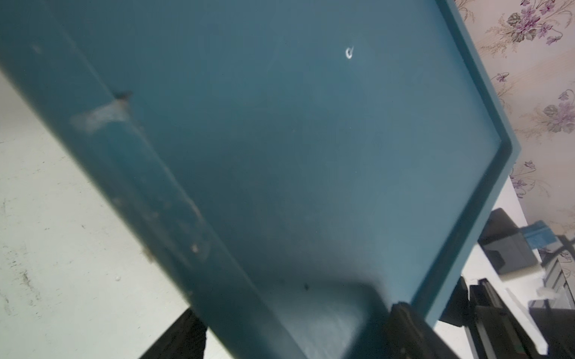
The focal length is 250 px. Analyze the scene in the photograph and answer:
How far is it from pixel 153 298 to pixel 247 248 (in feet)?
0.69

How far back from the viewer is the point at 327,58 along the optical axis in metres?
0.11

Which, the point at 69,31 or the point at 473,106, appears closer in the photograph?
the point at 69,31

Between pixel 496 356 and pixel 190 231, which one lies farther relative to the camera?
pixel 496 356

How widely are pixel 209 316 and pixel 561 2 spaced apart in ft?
2.68

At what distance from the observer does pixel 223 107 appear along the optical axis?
0.267 feet

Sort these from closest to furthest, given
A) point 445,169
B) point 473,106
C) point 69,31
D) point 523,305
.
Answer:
point 69,31 < point 445,169 < point 473,106 < point 523,305

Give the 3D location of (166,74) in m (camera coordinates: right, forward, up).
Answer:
(-0.034, 0.072, 0.028)

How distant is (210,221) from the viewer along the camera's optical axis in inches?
3.06

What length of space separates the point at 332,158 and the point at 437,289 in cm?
7.3

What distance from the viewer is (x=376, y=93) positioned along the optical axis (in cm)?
12.0

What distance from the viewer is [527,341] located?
184 millimetres

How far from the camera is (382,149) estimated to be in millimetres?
116

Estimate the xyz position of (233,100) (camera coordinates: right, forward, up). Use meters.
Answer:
(-0.017, 0.084, 0.024)

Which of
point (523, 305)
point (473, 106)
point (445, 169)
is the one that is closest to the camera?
point (445, 169)

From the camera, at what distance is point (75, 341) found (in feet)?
0.72

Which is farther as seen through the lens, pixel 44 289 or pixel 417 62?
pixel 44 289

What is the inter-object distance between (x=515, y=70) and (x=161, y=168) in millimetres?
818

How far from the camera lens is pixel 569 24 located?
1.603 ft

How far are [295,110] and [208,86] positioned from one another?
33mm

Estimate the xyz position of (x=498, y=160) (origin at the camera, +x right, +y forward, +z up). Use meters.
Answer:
(0.142, 0.161, 0.012)

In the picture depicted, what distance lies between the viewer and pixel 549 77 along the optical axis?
0.54 metres

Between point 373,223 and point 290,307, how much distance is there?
47mm
